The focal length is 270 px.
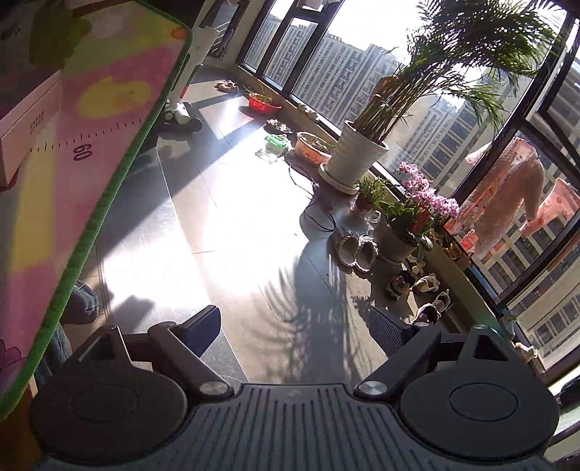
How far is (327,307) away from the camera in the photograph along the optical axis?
103.0 cm

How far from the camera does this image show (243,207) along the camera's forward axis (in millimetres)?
1251

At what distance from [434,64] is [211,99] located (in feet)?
6.245

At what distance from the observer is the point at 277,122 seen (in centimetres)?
224.6

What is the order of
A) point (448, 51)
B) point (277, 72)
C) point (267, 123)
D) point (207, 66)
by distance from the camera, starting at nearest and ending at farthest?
point (448, 51) → point (267, 123) → point (277, 72) → point (207, 66)

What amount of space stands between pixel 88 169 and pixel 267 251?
3.008 ft

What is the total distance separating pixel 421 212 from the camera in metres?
1.275

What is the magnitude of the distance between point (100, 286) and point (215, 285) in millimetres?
394

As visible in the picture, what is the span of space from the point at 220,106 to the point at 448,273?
222.1 centimetres

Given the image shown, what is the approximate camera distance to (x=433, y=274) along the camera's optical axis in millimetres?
1387

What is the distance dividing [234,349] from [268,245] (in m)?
0.500

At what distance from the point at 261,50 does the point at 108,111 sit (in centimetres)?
343.0

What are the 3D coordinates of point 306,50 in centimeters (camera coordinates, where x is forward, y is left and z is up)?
(227.5, -12.5, 201.1)

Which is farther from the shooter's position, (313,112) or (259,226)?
(313,112)

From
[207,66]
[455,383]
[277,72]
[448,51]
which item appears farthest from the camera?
[207,66]

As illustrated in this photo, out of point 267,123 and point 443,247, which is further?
point 267,123

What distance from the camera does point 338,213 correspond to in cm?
155.5

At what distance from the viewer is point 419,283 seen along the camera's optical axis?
133.9 centimetres

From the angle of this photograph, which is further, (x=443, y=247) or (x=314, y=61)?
(x=314, y=61)

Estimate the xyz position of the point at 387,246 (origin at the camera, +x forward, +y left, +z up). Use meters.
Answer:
(1.401, -0.503, -0.015)

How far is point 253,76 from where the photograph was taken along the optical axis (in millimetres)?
2773

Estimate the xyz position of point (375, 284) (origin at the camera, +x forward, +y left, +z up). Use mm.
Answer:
(1259, -394, -198)

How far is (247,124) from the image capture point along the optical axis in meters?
2.032
